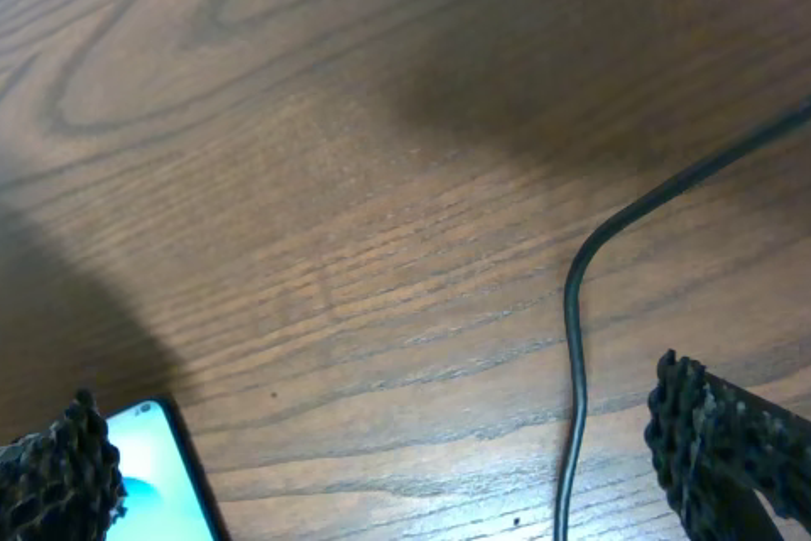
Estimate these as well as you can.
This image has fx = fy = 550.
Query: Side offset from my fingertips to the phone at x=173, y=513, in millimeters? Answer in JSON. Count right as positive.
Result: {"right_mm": -88}
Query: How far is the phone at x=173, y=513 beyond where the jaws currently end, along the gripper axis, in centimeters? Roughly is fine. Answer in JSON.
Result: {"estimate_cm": 10}
